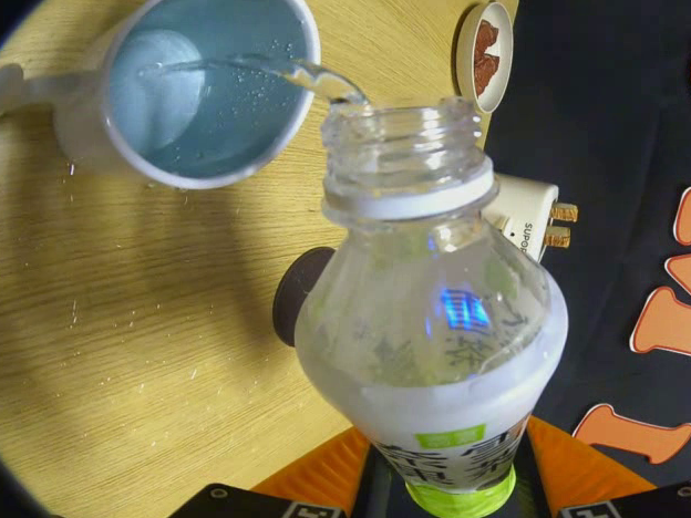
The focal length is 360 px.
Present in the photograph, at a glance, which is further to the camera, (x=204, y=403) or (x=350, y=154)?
(x=204, y=403)

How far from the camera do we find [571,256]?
548 mm

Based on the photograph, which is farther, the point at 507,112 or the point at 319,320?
the point at 507,112

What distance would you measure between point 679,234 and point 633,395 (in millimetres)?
369

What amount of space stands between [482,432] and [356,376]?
0.032m

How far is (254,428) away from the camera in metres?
0.335

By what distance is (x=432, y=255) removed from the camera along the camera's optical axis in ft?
0.231

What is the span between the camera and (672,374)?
430 millimetres

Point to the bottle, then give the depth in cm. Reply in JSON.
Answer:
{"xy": [433, 321], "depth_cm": 6.8}

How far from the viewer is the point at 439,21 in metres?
0.375

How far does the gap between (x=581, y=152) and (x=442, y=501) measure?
652mm

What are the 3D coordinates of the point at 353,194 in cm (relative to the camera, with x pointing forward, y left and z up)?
(6.7, -0.1, 1.4)

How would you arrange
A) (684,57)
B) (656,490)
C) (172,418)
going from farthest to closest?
(684,57) > (172,418) > (656,490)

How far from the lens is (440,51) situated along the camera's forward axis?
40.2 cm

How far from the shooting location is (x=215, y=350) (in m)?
0.283

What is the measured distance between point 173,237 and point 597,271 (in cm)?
62.6

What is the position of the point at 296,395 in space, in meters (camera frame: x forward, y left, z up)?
(0.382, 0.064, -0.172)

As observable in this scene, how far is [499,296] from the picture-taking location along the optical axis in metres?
0.069

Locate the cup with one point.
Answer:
(208, 83)
